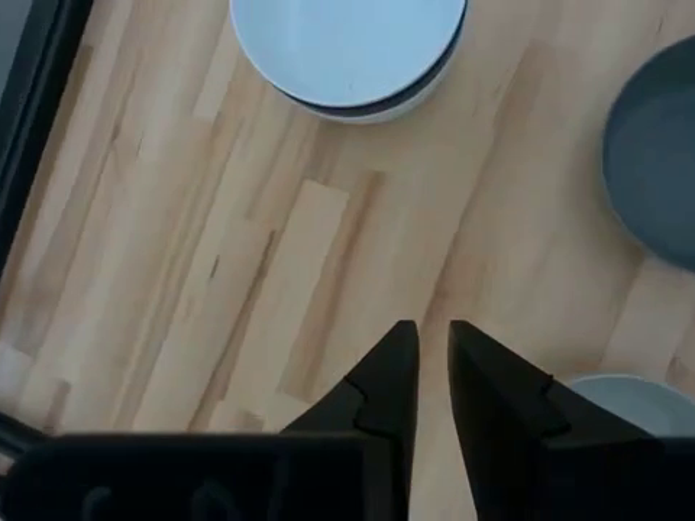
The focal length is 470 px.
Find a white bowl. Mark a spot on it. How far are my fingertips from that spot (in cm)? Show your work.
Where the fingertips would meet: pixel (436, 347), depth ~ 11.0 cm
White bowl: pixel (339, 51), depth ~ 32.5 cm
Ahead = object depth - fingertip depth = 32.5 - 11.0 = 21.5 cm
Right of the fingertips ~ -4.7 cm
Down from the fingertips ~ -16.8 cm
Distance = sqrt(ahead**2 + right**2 + down**2) = sqrt(21.5**2 + (-4.7)**2 + (-16.8)**2) = 27.7 cm
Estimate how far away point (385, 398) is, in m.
0.068
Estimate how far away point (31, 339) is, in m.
0.430
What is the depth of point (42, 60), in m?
0.414
